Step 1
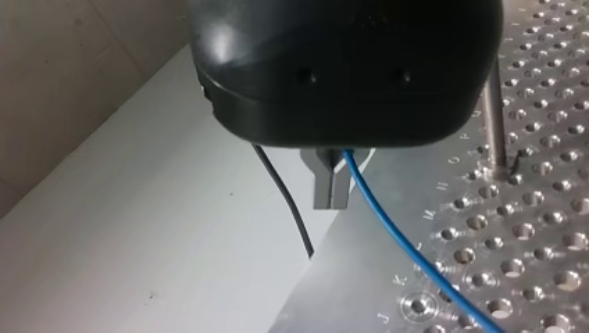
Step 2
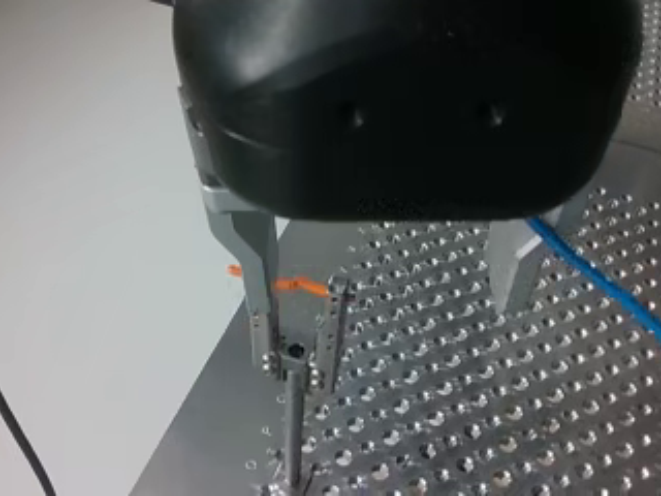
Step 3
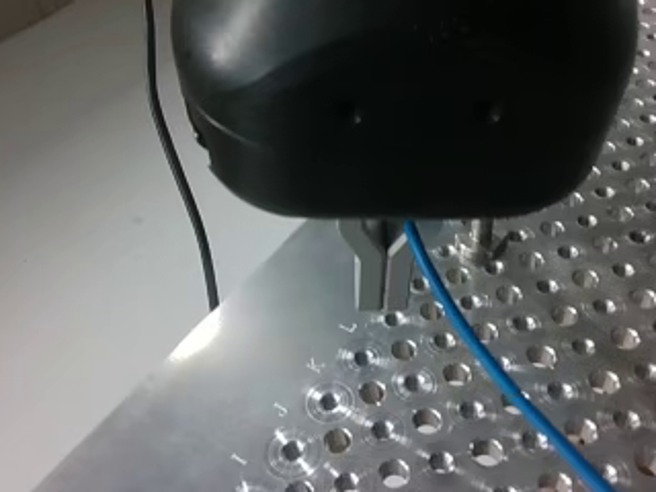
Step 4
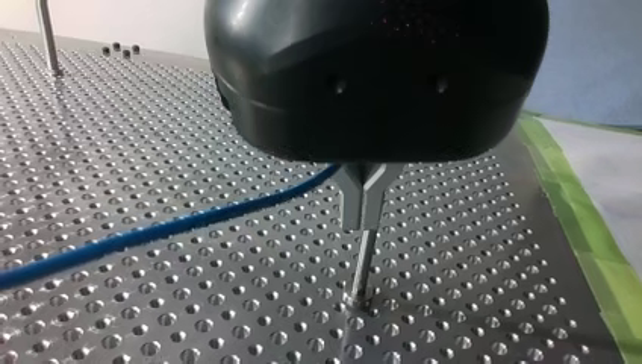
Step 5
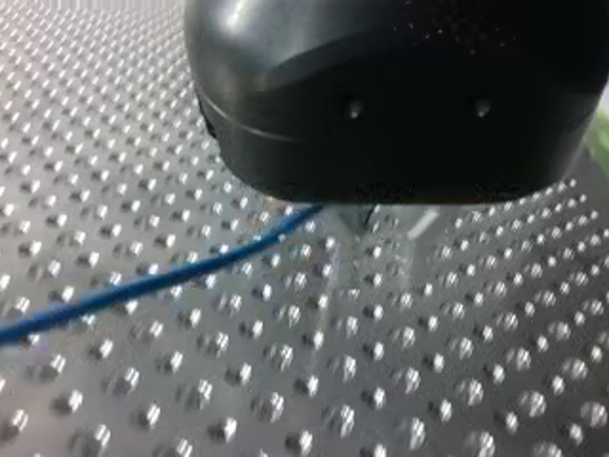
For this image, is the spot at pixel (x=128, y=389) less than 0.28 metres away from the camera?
yes
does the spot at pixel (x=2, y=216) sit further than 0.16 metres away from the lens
yes
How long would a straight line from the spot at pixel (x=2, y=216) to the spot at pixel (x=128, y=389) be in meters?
0.1 metres
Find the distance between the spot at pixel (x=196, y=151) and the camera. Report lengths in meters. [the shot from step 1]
1.7 metres
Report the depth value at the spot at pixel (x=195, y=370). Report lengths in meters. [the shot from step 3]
0.2 metres
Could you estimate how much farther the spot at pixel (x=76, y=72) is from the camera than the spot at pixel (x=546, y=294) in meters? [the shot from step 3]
1.7 metres
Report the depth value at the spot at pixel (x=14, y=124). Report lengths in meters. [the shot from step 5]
0.3 metres
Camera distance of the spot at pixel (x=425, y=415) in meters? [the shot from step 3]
0.2 metres
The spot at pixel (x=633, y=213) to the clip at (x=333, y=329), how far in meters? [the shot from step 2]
0.3 metres
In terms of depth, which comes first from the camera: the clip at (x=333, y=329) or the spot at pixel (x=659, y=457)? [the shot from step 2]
the clip at (x=333, y=329)
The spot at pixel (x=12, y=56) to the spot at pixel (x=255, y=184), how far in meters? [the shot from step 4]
0.4 metres
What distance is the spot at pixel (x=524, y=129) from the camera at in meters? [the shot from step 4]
0.6 metres
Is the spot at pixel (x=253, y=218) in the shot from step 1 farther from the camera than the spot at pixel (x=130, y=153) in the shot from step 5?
yes
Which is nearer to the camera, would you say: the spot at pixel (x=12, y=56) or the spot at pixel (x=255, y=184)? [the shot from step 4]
the spot at pixel (x=255, y=184)
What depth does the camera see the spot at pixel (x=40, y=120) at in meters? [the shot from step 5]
0.3 metres
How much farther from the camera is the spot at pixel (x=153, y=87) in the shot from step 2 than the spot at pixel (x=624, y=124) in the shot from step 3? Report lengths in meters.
0.3 metres
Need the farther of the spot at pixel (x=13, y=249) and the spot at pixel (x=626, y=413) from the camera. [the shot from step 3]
the spot at pixel (x=13, y=249)
